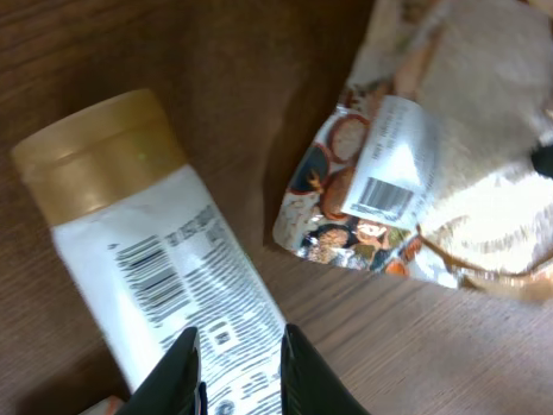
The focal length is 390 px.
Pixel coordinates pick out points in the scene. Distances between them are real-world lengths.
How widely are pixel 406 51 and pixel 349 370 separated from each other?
0.504 ft

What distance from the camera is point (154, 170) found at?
11.1 cm

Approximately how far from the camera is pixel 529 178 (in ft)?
0.678

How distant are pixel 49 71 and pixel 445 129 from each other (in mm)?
171

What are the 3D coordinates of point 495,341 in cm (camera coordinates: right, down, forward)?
(12.1, 7.5, 22.3)

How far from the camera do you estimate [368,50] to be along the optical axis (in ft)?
0.583

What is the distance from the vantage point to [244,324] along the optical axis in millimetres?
130

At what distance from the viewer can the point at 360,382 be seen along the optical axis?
196 mm

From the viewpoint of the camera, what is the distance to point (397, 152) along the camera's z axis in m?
0.171

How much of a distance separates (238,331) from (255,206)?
0.057 metres

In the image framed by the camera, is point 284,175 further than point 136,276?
Yes

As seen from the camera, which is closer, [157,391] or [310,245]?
[157,391]

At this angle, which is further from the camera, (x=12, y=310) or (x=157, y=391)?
(x=12, y=310)

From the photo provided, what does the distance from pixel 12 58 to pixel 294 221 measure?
0.408ft

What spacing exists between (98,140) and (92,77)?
5.4 centimetres

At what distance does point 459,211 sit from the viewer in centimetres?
19.6

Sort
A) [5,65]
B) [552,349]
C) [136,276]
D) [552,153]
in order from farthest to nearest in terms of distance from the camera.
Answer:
[552,349] → [552,153] → [5,65] → [136,276]

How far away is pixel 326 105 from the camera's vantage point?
174 millimetres

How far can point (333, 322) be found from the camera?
0.613 feet

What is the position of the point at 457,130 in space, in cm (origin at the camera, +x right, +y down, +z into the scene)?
(8.5, -3.7, 19.0)

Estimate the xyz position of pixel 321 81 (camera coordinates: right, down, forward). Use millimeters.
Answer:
(20, -56, 172)

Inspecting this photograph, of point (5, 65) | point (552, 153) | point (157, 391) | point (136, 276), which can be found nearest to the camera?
point (157, 391)

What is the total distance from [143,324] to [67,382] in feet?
0.222
